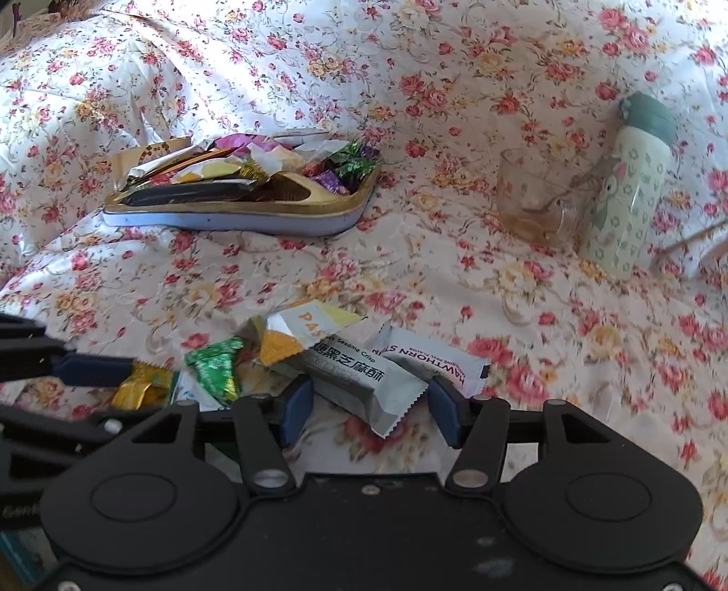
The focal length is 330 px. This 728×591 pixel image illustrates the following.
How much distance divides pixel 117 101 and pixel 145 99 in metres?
0.049

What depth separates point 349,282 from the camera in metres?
0.239

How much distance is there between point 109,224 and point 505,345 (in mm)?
403

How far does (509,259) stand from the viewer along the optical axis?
0.882 feet

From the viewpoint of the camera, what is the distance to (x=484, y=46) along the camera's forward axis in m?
0.254

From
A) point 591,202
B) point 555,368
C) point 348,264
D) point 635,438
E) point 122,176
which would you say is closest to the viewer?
point 635,438

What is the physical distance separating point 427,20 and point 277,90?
24.3 cm

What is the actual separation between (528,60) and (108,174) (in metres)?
0.551

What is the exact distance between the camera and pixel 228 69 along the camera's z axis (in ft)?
1.253

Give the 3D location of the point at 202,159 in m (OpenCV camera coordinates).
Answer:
(-0.187, -0.152, 0.316)

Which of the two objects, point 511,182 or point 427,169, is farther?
point 427,169

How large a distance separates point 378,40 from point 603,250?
1.038 feet

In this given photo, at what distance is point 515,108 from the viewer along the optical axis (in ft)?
1.008

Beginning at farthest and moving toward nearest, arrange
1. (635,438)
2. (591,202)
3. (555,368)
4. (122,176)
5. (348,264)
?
(122,176), (591,202), (348,264), (555,368), (635,438)

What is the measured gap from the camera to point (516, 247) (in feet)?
0.948

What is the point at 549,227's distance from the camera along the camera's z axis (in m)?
0.292

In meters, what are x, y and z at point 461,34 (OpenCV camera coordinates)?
(0.086, -0.258, 0.251)

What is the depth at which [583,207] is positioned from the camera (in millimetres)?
276

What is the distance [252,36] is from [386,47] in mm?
179

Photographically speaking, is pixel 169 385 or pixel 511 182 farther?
pixel 511 182

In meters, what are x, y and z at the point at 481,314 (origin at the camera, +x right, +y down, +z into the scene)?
(0.072, 0.011, 0.221)

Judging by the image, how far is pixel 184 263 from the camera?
248mm

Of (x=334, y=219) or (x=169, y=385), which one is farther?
(x=334, y=219)
